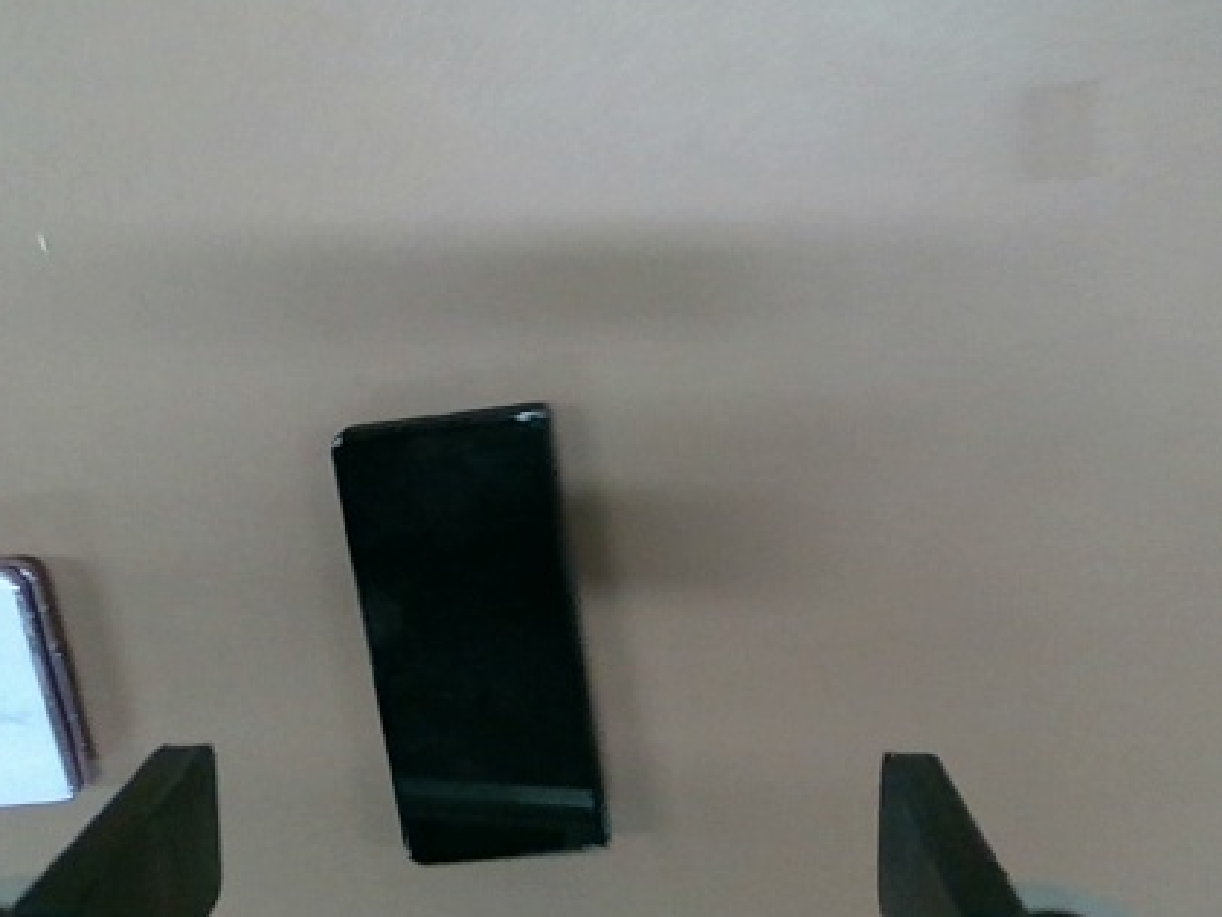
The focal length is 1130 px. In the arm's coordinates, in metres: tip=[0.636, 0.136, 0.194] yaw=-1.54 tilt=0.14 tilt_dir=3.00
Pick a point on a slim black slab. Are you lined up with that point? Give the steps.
Slim black slab: pixel (462, 634)
Going straight down, the gripper lands at: (605, 399)
Gap right in the picture ~ -0.048 m
Gap up in the picture ~ -0.078 m
Picture right, in the arm's axes = (cos(yaw), sin(yaw)) = (cos(-1.54), sin(-1.54)) = (0.031, -1.000)
Picture up, in the arm's axes = (-sin(yaw), cos(yaw)) = (1.000, 0.031)
Move = gap right * picture right + gap up * picture up = -0.048 * (0.031, -1.000) + (-0.078) * (1.000, 0.031) = (-0.079, 0.046) m
Target = tip + move = (0.636, 0.136) + (-0.079, 0.046) = (0.557, 0.182) m
Distance to move = sqrt((-0.079)**2 + 0.046**2) = 0.091 m
Lined up (within 0.02 m)? 0.091 >= 0.02, so no
